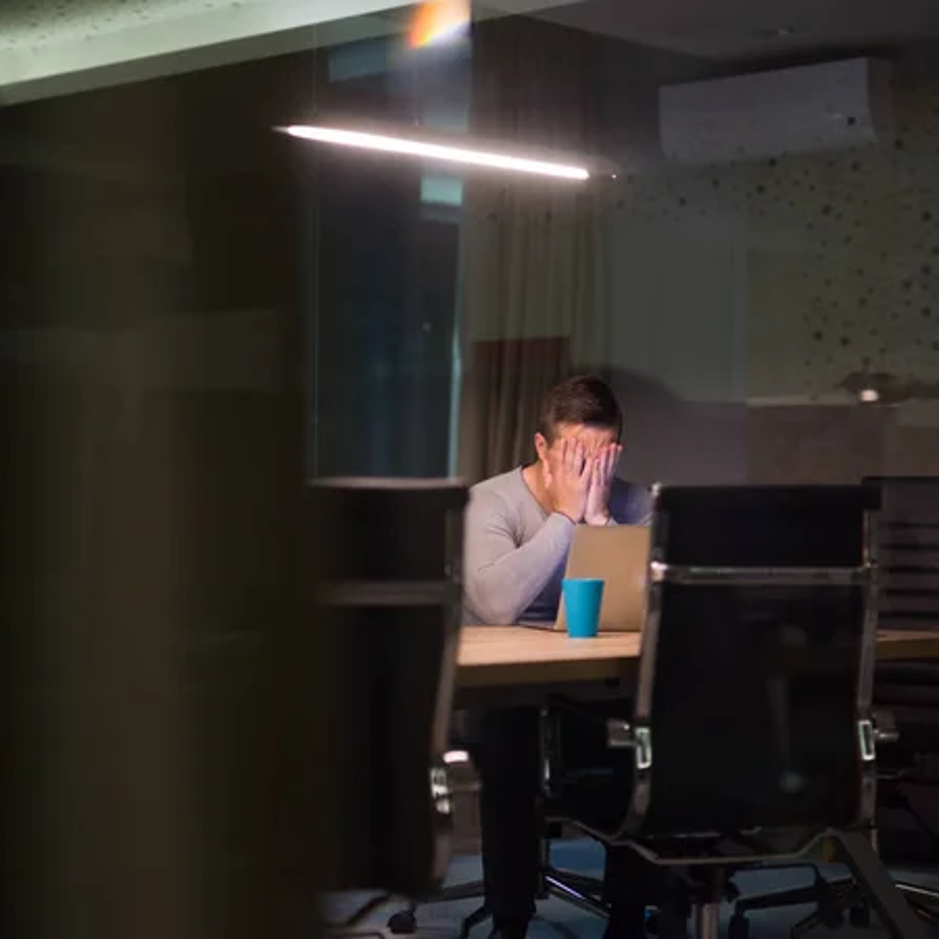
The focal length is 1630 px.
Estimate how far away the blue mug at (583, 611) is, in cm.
339.8
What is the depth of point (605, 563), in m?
3.549
